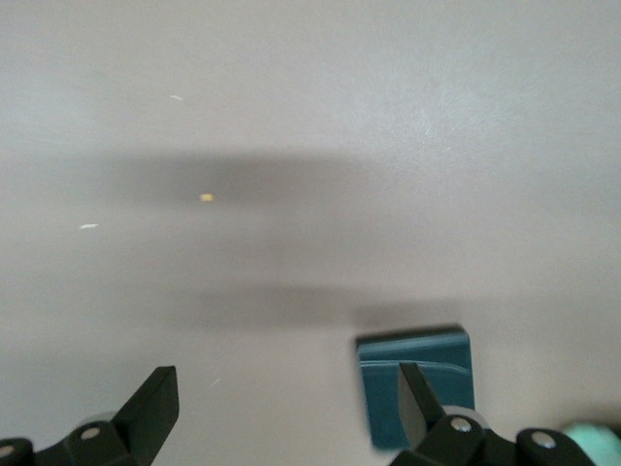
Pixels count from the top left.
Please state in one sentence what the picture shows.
The picture shows a robotic gripper over a largely empty, pale surface, with a few objects and small scraps in view.
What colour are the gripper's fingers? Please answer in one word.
Black
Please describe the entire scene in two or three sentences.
A smooth, pale grey surface fills most of the view, with soft shadows and a few tiny scraps on it. Two black gripper fingers enter from the bottom edge, and a blue rectangular object lies behind the right-hand one. Part of a light teal item is visible in the lower right corner.
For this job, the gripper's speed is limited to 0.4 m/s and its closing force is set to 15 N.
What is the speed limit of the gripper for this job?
0.4 m/s
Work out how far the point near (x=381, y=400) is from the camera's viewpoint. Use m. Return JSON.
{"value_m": 0.260}
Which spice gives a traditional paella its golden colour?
Saffron
